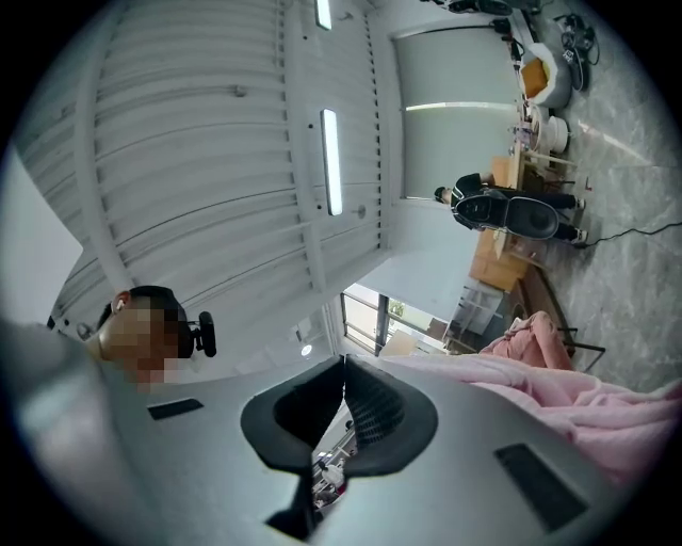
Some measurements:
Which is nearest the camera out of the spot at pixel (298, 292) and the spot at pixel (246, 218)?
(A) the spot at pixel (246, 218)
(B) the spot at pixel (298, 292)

(A) the spot at pixel (246, 218)

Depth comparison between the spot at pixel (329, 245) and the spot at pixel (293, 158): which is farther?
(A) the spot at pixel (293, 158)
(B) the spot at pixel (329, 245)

(B) the spot at pixel (329, 245)

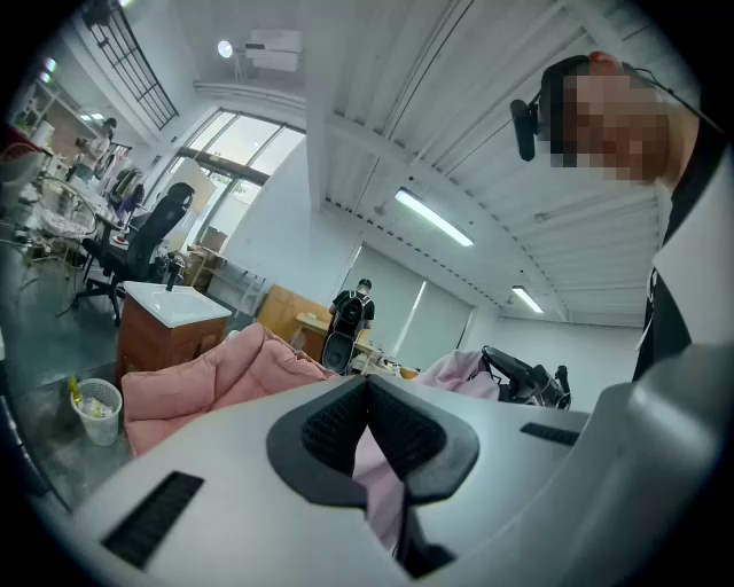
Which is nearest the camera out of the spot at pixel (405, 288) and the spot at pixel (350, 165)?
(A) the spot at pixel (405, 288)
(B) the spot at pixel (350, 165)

(B) the spot at pixel (350, 165)

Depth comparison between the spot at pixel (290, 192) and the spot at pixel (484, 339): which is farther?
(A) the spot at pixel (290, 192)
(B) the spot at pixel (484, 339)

(B) the spot at pixel (484, 339)

